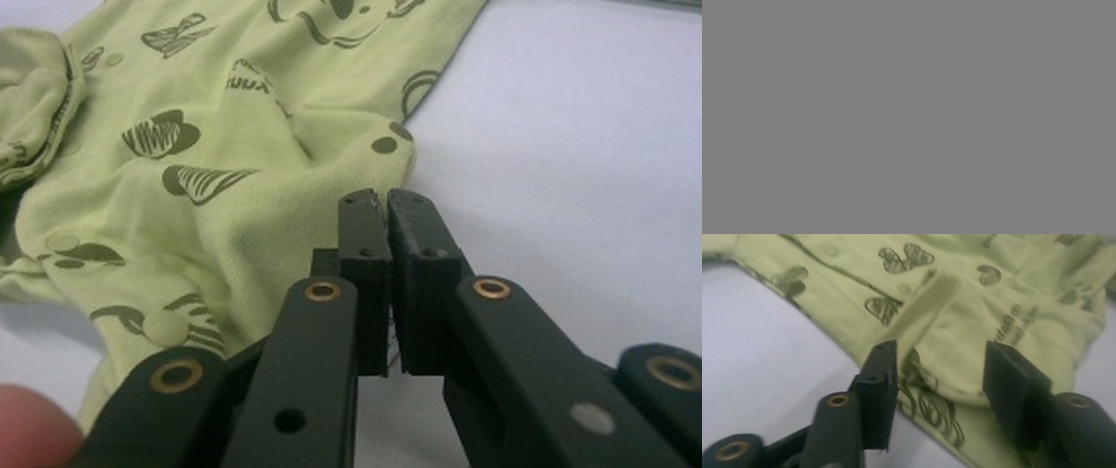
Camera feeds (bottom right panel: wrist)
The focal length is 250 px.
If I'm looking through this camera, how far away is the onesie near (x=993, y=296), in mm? about 176 millimetres
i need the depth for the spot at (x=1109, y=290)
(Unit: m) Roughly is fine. about 0.21 metres
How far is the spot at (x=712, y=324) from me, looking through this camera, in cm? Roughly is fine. about 14 centimetres
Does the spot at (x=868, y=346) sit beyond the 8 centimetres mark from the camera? yes
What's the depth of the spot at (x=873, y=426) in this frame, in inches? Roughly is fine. about 3 inches
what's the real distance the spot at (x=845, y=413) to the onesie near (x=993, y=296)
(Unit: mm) about 146 millimetres
